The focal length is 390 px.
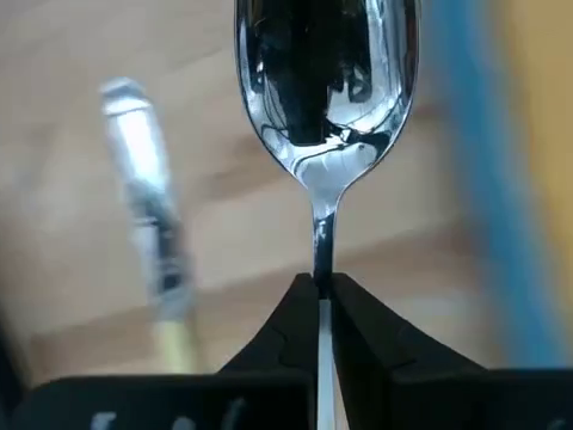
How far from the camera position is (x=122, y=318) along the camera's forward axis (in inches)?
8.29

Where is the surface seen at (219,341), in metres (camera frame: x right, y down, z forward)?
(-0.035, 0.066, 0.201)

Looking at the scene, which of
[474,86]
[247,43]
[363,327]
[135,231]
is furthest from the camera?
[135,231]

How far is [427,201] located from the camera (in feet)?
0.549

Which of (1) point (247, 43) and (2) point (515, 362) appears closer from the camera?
(1) point (247, 43)

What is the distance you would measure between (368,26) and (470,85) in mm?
77

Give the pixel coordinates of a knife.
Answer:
[147,227]

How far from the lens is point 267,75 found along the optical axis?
9.8cm

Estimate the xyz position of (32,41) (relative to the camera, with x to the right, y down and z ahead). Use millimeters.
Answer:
(-126, -86, 190)

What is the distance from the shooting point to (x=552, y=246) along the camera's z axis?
0.517 feet

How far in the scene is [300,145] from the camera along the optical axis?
0.100 m

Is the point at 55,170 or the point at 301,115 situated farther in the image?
the point at 55,170

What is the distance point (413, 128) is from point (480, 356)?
10.8 centimetres

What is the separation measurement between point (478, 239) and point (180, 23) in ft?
0.539

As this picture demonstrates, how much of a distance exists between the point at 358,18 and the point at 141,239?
0.508ft

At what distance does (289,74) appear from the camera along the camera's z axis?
3.82 inches

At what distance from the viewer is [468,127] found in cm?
15.5

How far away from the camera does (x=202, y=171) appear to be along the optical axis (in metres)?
0.189

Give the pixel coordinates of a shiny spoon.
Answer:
(327, 72)
